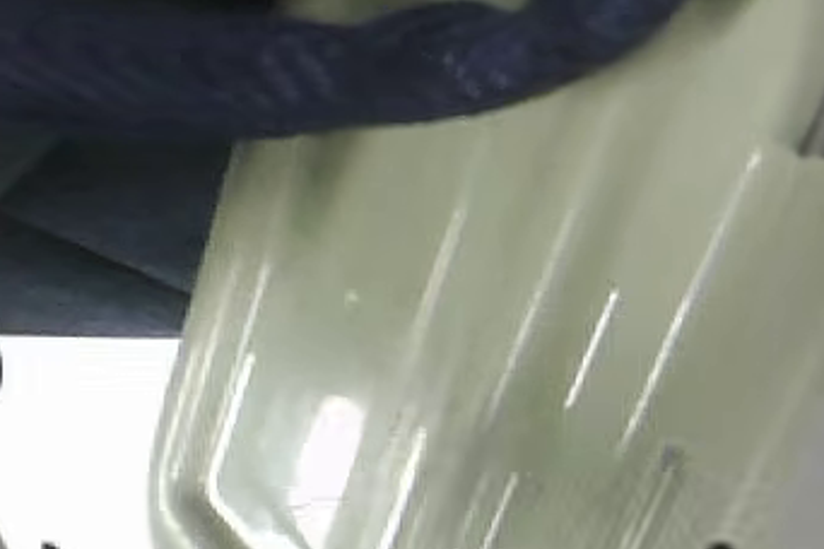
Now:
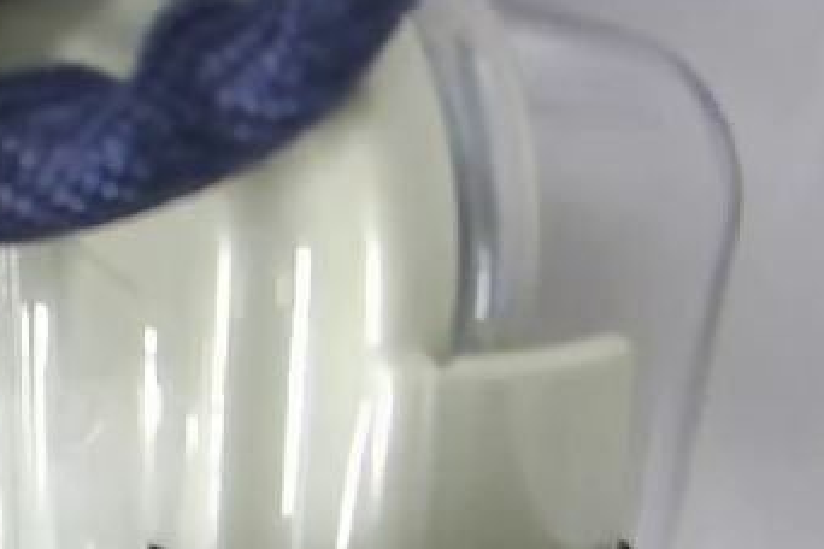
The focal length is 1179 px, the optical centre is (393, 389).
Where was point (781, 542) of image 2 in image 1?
out of view
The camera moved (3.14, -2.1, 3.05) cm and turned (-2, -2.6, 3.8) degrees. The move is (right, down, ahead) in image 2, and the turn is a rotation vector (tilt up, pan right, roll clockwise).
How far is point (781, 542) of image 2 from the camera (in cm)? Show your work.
Match in image 1: out of view, so can't triangulate
Depth ≈ 14.4 cm
